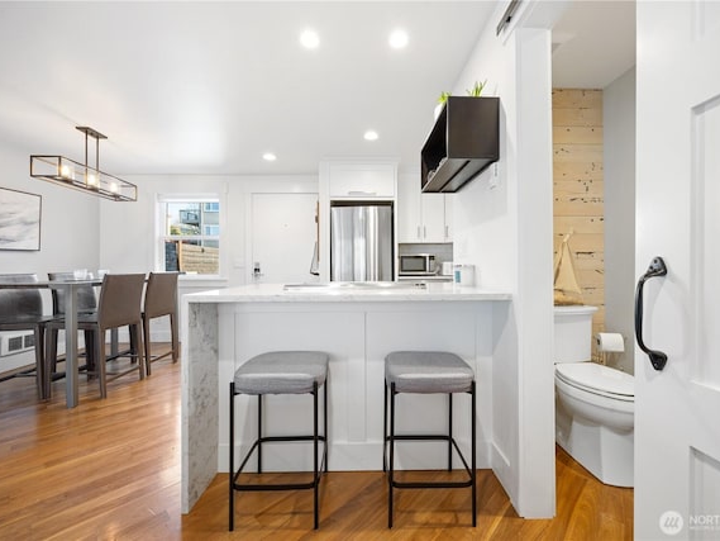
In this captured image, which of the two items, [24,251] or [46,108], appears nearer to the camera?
[46,108]

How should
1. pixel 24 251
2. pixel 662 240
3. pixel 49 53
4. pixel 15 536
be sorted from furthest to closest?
pixel 24 251, pixel 49 53, pixel 15 536, pixel 662 240

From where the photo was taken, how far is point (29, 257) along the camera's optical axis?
12.8 feet

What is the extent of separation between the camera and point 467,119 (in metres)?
1.66

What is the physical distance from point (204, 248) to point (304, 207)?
1618 millimetres

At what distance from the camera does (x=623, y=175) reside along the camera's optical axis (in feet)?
7.85

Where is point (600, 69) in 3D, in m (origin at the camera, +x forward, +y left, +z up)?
(2.33, -1.68, 1.41)

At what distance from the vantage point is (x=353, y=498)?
1.56 m

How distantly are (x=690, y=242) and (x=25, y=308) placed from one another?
4.48 metres

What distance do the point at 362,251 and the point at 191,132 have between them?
212 centimetres

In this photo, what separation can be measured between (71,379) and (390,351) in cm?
258

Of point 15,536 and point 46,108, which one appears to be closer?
point 15,536

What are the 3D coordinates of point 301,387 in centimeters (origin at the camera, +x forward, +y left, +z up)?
(137, 23, -47)

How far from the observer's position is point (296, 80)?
7.94 feet

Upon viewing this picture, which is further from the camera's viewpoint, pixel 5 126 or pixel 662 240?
pixel 5 126

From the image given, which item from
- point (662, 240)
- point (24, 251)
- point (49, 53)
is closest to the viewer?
point (662, 240)

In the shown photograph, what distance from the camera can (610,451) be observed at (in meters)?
1.65

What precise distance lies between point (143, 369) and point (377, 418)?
2.72 meters

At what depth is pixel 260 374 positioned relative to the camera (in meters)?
1.39

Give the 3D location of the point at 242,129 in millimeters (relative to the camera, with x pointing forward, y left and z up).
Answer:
(3278, 1109, 1333)

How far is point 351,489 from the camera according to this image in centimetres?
162

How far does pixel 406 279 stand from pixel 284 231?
6.25ft

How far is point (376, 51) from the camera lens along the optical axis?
2.07 m
